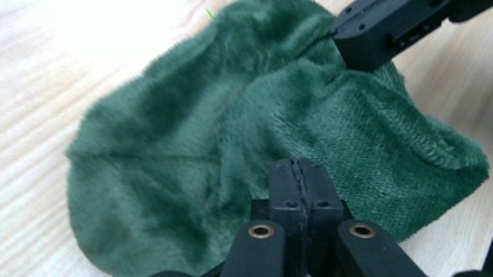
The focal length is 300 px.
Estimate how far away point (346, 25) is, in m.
0.129
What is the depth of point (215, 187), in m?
0.130
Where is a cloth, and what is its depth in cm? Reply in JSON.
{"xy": [249, 99], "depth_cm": 13.5}
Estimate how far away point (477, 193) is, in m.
0.194
